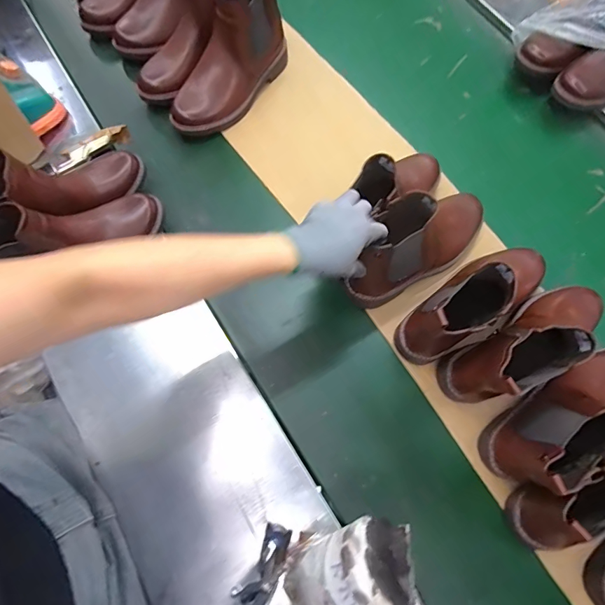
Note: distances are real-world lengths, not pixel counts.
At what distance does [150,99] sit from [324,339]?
1.740ft

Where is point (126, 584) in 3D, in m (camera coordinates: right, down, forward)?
(-0.206, 0.330, 0.477)

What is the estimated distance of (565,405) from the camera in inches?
19.10

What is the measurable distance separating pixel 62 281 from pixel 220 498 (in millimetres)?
356

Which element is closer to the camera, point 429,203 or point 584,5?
point 429,203

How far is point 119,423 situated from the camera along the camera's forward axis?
0.549m

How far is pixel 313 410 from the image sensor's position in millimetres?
578

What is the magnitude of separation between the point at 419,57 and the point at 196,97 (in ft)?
1.488

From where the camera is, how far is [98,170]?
24.04 inches

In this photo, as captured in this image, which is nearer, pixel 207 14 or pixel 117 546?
pixel 117 546

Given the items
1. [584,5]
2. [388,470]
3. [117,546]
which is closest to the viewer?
[117,546]

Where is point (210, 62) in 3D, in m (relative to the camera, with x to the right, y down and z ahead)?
(-0.158, -0.410, 0.697)

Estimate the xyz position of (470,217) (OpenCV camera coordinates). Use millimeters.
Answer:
(258, -131, 627)

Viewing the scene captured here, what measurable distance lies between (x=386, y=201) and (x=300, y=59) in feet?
1.318

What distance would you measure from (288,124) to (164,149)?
0.746 ft

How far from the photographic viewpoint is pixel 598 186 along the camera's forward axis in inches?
27.70

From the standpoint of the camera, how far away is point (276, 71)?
2.508 feet

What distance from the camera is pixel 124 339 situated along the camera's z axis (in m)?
0.574

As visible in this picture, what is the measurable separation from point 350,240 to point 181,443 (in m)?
0.345

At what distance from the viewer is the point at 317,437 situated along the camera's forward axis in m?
0.566

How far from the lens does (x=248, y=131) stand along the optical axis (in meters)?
0.741

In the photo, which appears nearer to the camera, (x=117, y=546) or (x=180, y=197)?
(x=117, y=546)

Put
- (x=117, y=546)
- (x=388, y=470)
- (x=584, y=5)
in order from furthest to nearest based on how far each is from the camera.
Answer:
(x=584, y=5) > (x=388, y=470) > (x=117, y=546)
